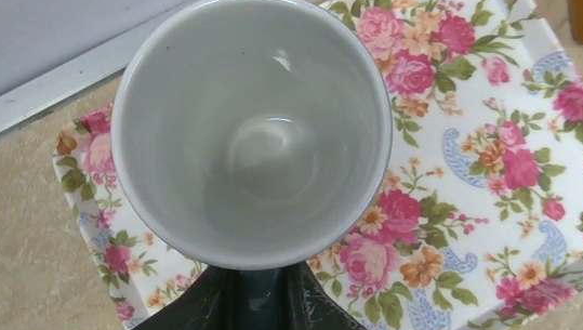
<question>I need the actual distance from pixel (361, 309) to pixel (67, 172), not the on-screen one.
[1] 8.7 cm
[2] 18.1 cm
[3] 4.2 cm</question>
<answer>2</answer>
<question>I need the actual distance from pixel (286, 231) to pixel (393, 67), not the on-screen one.
[1] 18.5 cm
[2] 53.2 cm
[3] 31.4 cm
[4] 90.2 cm</question>
<answer>1</answer>
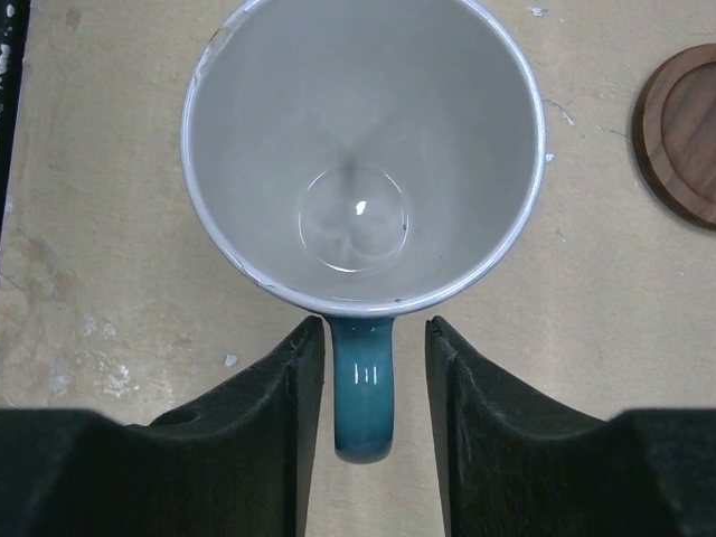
<question>I need the actual distance from pixel (158, 413) to pixel (289, 26), not the on-screen one.
[1] 15.6 cm
[2] 10.2 cm</question>
<answer>1</answer>
<question>I need the actual distance from pixel (558, 347) to pixel (564, 85), not the on-screen one.
[1] 5.5 cm
[2] 8.2 cm
[3] 12.1 cm</question>
<answer>3</answer>
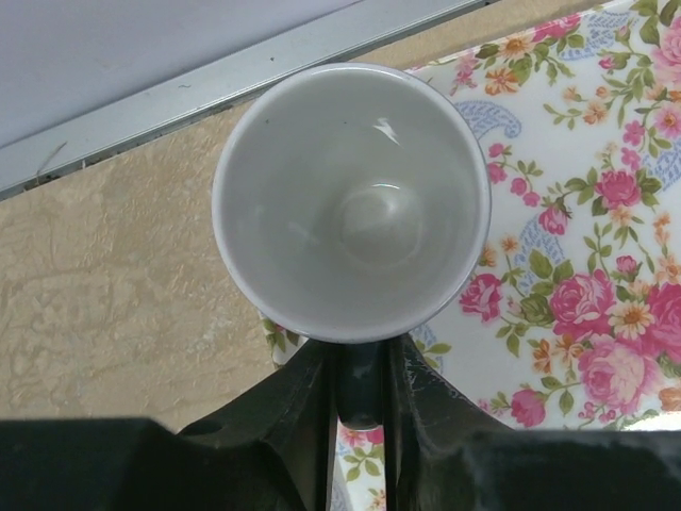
<question>I need the actual distance from pixel (518, 103) to pixel (416, 108), not the on-screen one.
[1] 9.8 cm
[2] 2.3 cm
[3] 1.1 cm
[4] 4.8 cm</question>
<answer>1</answer>
<question>I need the actual distance from pixel (83, 142) to pixel (127, 188), not the on-screen one.
[1] 10.0 cm
[2] 4.7 cm</question>
<answer>2</answer>
